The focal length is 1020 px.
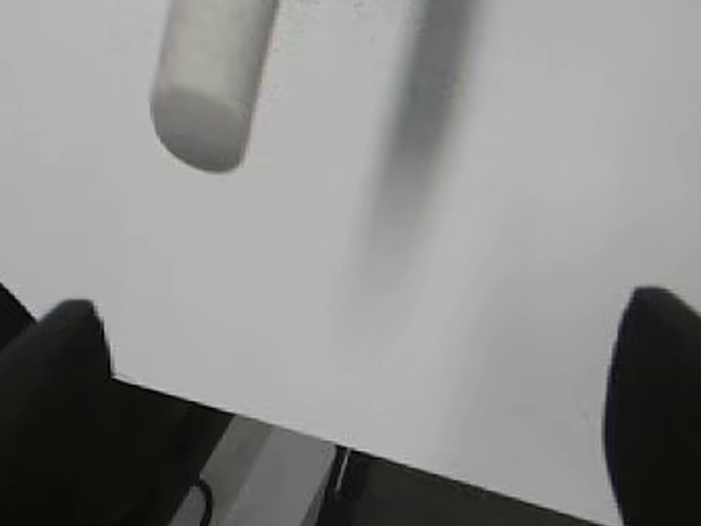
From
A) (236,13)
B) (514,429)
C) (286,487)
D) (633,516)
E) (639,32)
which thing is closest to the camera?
(633,516)

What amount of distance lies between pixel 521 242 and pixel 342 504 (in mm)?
903

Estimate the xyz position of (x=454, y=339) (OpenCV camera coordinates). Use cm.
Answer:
(3.4, 2.5, 33.7)

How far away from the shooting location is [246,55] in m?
0.18

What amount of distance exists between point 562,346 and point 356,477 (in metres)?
0.88

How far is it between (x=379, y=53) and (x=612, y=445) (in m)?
0.22

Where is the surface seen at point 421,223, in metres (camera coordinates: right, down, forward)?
(0.023, -0.013, 0.331)

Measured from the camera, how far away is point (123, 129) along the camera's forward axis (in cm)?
33.4

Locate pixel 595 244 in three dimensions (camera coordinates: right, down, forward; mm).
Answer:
(79, -6, 327)

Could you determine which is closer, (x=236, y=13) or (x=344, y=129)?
(x=236, y=13)

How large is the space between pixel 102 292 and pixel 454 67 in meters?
0.14

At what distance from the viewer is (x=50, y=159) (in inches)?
13.30

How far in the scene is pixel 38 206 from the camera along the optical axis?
1.119 feet

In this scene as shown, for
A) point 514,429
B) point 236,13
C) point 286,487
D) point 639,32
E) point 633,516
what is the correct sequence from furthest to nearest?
point 286,487, point 514,429, point 639,32, point 236,13, point 633,516

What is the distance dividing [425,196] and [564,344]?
6.6cm

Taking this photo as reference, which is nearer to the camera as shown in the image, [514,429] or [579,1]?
[579,1]

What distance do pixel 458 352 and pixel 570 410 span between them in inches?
1.61

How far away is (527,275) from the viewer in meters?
0.33

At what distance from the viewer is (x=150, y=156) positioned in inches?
13.18

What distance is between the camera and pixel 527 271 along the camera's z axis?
330 millimetres

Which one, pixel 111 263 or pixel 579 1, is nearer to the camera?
pixel 579 1

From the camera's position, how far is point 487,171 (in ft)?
1.07

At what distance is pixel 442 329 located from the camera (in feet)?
1.10
